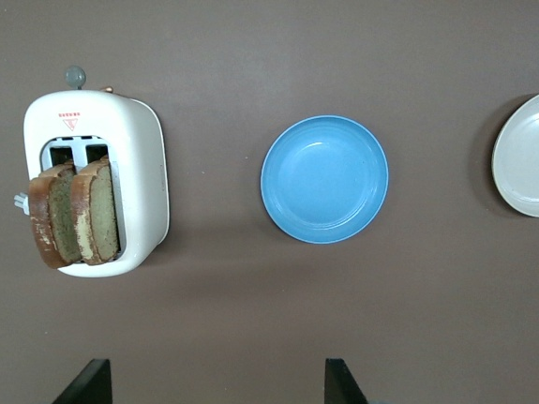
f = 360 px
- how wide the round shallow blue plastic plate is?
(A) 199 millimeters (B) 112 millimeters
- A
- Is it the round shallow blue plastic plate or the white rounded plastic toaster that's farther from the camera?
(A) the white rounded plastic toaster (B) the round shallow blue plastic plate
- B
